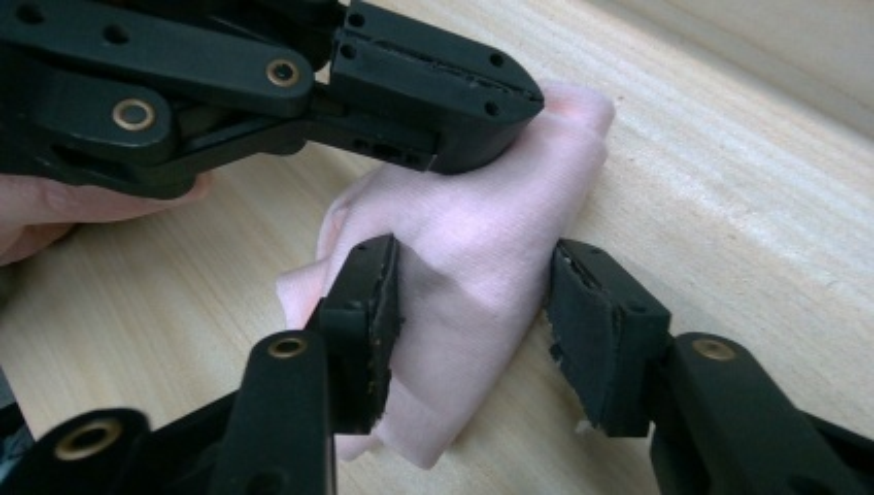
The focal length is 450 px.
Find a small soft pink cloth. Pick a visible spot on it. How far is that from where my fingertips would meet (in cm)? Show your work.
Where the fingertips would meet: at (471, 281), depth ≈ 11.2 cm
Small soft pink cloth: at (477, 221), depth ≈ 8.5 cm
Ahead = object depth - fingertip depth = 8.5 - 11.2 = -2.7 cm
Right of the fingertips ≈ -0.1 cm
Down from the fingertips ≈ -1.3 cm
Total distance = √(ahead² + right² + down²) = √((-2.7)² + (-0.1)² + (-1.3)²) = 3.0 cm
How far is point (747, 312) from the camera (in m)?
0.101
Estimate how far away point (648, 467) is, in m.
0.101
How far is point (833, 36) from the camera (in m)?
0.107
